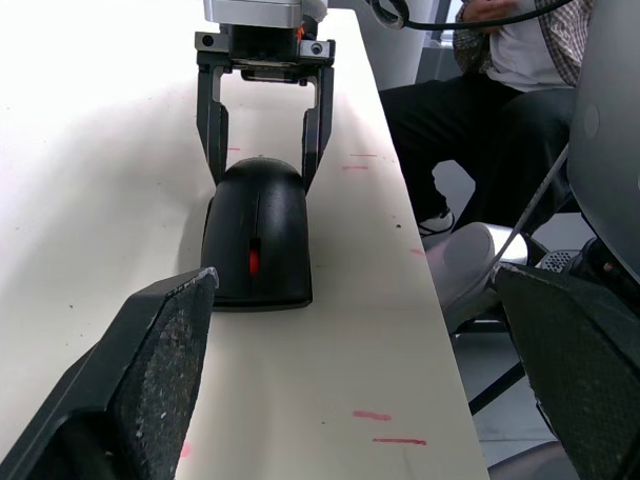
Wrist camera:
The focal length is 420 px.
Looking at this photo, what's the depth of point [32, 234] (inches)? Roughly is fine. 10 in
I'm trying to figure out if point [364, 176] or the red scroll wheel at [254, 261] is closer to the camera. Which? the red scroll wheel at [254, 261]
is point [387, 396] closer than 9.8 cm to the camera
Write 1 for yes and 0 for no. 0
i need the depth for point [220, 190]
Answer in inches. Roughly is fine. 10 in
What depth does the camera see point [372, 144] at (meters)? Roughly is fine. 0.35 m
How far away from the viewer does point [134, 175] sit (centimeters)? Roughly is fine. 30 cm
